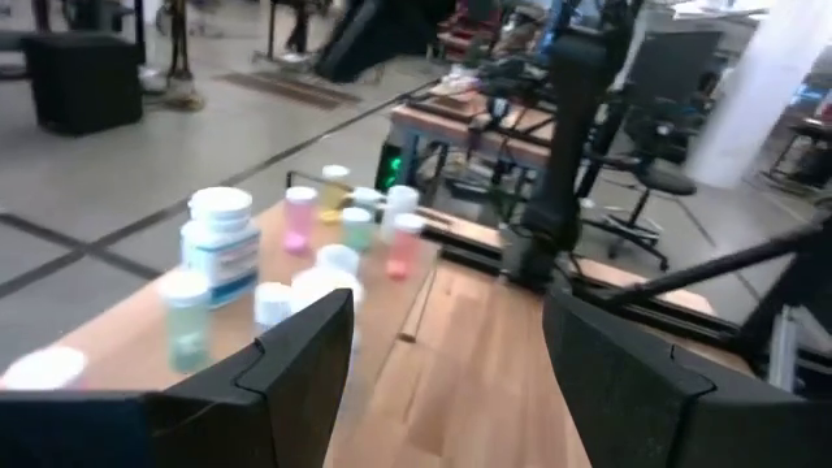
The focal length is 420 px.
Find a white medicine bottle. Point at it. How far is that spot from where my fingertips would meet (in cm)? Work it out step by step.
Where the fingertips would meet: pixel (457, 311), depth ≈ 11.0 cm
White medicine bottle: pixel (221, 233), depth ≈ 30.4 cm
Ahead = object depth - fingertip depth = 30.4 - 11.0 = 19.4 cm
Right of the fingertips ≈ -15.3 cm
Down from the fingertips ≈ -2.2 cm
Distance = √(ahead² + right² + down²) = √(19.4² + (-15.3)² + (-2.2)²) = 24.8 cm
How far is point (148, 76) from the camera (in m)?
3.72
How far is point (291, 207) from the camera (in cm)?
39.5
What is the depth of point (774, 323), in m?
0.65
